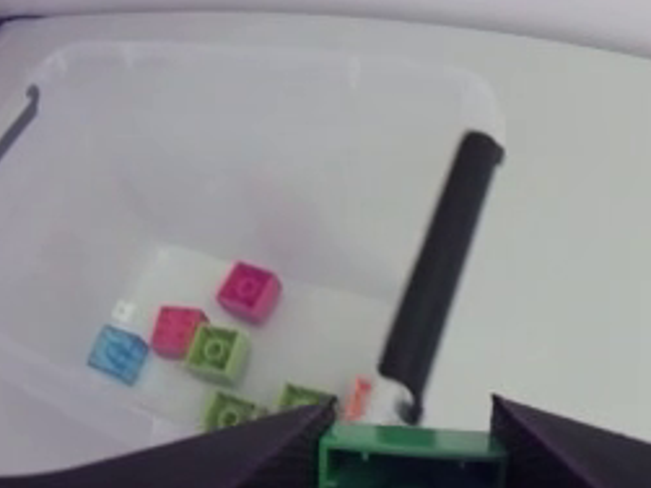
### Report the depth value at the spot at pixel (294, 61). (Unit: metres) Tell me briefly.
Roughly 0.282 meters from the viewpoint.

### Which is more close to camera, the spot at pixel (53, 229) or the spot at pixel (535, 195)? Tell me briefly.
Looks like the spot at pixel (53, 229).

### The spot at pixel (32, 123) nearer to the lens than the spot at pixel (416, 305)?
Nope

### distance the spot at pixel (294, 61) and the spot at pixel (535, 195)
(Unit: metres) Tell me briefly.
Approximately 0.227 meters.

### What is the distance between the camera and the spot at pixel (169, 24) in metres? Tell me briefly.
It's 0.663 meters away.

